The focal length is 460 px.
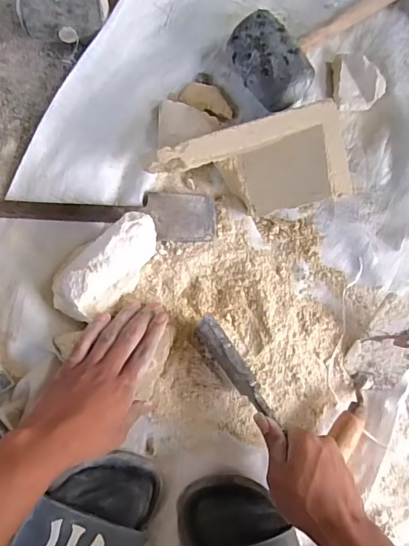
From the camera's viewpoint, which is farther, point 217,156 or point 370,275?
point 370,275

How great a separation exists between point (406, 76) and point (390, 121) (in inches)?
2.67

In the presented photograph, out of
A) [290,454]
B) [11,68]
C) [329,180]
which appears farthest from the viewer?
[11,68]

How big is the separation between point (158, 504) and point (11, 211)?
1.162ft

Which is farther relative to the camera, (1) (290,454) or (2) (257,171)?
(2) (257,171)

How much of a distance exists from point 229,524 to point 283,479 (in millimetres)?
88

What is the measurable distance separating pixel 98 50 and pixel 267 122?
0.715ft

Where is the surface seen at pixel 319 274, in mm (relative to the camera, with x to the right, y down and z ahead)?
(140, 2, 564)

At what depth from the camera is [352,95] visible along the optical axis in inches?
23.12

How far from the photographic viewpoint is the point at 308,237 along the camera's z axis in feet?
1.859

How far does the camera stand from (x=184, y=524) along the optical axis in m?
0.475

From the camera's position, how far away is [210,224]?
551 mm

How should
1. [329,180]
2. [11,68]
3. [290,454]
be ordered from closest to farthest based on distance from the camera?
[290,454] < [329,180] < [11,68]

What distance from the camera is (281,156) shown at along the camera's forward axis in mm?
516

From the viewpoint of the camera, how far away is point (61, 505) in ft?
1.460

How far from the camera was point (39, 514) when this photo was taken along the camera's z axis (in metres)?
0.443

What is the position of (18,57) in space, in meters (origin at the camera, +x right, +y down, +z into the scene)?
(-0.214, -0.247, 0.556)

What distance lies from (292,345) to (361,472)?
168 millimetres

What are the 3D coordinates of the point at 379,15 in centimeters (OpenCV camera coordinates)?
(23.0, -33.8, 62.9)

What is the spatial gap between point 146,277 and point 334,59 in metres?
0.367

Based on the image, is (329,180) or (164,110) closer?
(329,180)

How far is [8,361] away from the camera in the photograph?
491mm

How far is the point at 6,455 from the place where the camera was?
371mm
